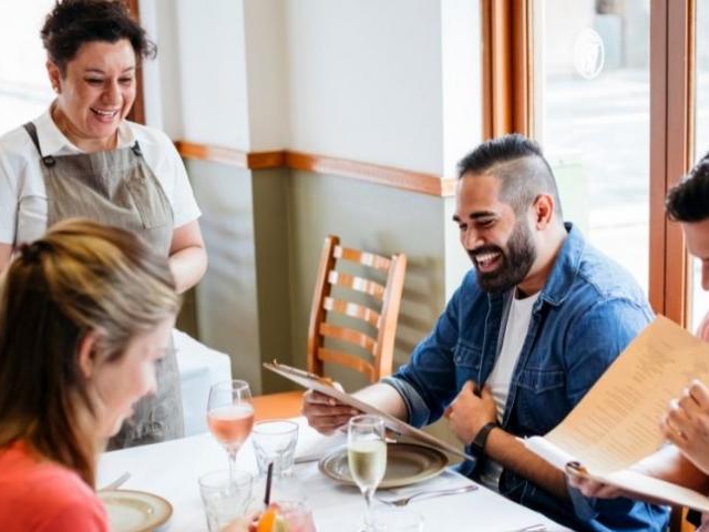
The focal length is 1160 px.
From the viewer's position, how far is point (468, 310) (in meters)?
2.44

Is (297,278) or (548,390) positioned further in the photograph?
(297,278)

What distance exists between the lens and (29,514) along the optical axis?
122 centimetres

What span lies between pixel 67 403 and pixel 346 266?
9.34 ft

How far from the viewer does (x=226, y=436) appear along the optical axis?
1946mm

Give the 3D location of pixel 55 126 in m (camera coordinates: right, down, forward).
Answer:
(-0.66, -0.31, 2.57)

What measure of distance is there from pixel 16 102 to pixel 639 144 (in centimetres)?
298

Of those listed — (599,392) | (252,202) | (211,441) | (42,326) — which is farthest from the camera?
(252,202)

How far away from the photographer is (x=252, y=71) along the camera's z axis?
14.1ft

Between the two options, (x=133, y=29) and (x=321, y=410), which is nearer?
(x=321, y=410)

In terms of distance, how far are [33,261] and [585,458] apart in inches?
37.6

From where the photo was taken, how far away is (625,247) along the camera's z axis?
126 inches

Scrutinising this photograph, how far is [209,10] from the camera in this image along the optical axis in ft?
14.9

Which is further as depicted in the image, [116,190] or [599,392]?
[116,190]

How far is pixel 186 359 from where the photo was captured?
307 centimetres

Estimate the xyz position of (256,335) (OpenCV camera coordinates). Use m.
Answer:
(-0.38, 0.27, 4.54)

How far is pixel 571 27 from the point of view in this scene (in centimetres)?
330

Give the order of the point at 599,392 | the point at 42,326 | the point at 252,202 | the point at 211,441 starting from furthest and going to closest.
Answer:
1. the point at 252,202
2. the point at 211,441
3. the point at 599,392
4. the point at 42,326

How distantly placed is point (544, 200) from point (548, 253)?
111 mm

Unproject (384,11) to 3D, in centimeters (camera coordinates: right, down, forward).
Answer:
(10, -80, 365)

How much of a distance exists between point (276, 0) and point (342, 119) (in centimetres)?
62

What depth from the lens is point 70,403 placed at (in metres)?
1.30

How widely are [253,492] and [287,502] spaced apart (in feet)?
0.75
